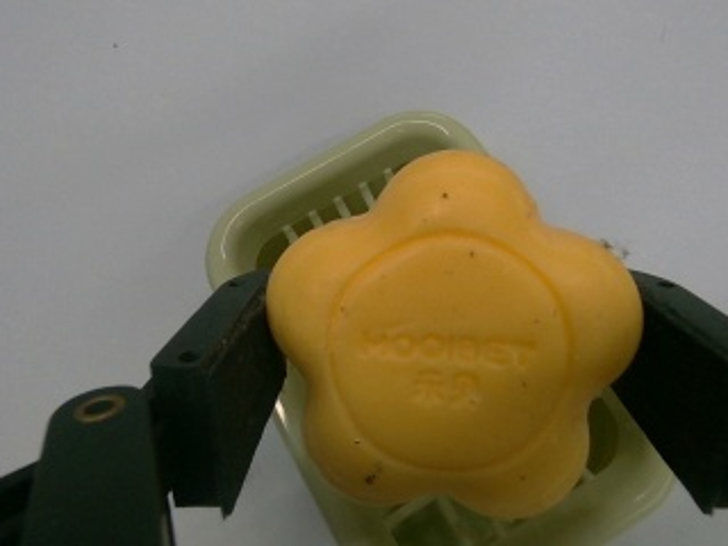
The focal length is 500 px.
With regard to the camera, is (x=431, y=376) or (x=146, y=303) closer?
(x=431, y=376)

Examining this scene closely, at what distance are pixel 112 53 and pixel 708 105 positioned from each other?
228 millimetres

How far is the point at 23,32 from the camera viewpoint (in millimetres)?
213

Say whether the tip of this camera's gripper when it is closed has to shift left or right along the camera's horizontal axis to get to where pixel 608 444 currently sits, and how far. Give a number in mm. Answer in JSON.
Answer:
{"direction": "right", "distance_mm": 41}

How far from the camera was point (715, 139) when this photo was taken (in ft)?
0.534

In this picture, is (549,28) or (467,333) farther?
(549,28)

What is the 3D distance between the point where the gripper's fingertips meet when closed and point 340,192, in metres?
0.054

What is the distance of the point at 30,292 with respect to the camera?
0.178m

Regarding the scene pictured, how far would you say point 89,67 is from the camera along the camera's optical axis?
204 mm

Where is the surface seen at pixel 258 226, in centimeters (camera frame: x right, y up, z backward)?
(-3.0, 1.3, -14.4)

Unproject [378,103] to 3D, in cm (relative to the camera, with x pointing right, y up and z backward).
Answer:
(0.6, 6.3, -18.3)

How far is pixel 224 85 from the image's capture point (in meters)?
0.194

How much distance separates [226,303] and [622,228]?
0.435 feet

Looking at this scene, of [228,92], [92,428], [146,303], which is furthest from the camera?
[228,92]

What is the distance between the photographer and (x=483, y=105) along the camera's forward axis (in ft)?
0.583

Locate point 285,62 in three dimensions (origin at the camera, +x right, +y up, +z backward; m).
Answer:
(-0.030, 0.082, -0.193)

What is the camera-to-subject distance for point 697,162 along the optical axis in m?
0.161

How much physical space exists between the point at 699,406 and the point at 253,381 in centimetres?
6.9

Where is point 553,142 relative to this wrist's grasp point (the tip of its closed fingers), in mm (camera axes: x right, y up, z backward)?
(51, 54, -57)

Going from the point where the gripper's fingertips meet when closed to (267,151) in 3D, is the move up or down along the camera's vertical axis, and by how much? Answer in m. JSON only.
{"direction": "up", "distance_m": 0.052}

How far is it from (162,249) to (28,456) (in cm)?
7.7

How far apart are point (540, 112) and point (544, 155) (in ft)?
0.057

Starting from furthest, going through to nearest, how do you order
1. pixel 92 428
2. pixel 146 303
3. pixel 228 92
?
pixel 228 92
pixel 146 303
pixel 92 428

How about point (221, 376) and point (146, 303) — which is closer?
point (221, 376)

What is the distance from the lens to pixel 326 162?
0.143 metres

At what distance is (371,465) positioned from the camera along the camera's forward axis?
0.071m
